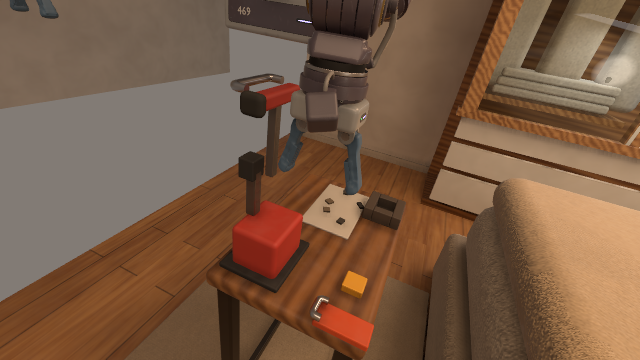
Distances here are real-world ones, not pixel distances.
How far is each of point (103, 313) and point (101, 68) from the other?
12.184ft

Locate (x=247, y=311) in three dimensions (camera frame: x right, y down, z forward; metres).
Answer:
(-0.359, 0.651, 1.404)

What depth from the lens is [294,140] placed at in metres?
0.33

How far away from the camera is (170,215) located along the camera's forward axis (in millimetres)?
1956

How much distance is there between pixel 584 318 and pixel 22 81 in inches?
186.94

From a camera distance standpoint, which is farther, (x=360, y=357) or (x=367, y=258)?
(x=367, y=258)

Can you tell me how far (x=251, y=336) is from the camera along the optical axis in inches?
51.24

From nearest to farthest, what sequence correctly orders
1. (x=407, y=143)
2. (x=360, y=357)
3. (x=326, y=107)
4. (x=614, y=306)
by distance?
1. (x=326, y=107)
2. (x=360, y=357)
3. (x=614, y=306)
4. (x=407, y=143)

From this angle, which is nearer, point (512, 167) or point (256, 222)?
point (256, 222)

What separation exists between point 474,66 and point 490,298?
2.18 meters

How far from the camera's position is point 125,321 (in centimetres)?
130.3

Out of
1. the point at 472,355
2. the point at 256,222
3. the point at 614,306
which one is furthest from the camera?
the point at 472,355

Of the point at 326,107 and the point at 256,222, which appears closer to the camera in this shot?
the point at 326,107

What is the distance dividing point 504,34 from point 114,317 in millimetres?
2668

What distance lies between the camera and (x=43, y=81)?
3.24 metres

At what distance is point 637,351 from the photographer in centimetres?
60.0

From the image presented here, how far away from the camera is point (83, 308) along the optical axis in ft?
4.35

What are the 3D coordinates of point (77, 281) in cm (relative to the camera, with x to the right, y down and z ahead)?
(-123.0, 51.5, 143.8)

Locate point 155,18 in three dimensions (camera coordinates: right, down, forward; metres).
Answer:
(-2.434, -2.389, 4.195)

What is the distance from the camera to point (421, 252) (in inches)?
78.67

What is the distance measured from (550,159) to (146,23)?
509.7cm

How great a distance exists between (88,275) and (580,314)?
2.00 m

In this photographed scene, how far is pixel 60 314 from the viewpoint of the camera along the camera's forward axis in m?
1.29
